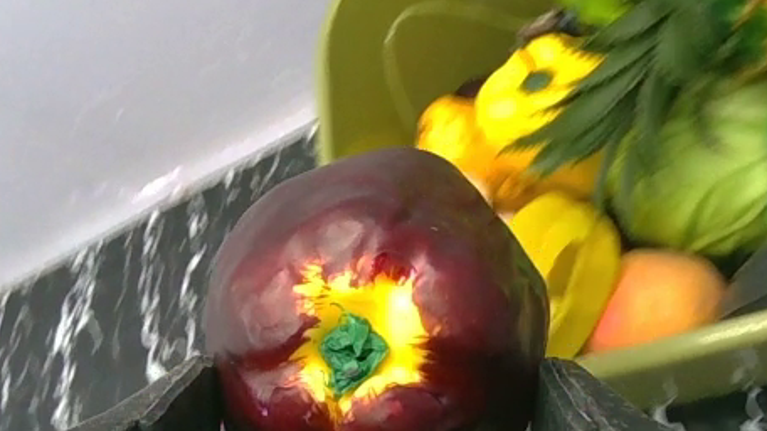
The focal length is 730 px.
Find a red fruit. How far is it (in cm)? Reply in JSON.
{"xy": [375, 295], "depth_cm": 11.3}
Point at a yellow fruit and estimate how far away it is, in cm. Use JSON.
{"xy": [564, 233], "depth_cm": 33.1}
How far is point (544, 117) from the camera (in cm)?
35.5
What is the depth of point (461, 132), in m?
0.409
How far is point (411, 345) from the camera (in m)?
0.112
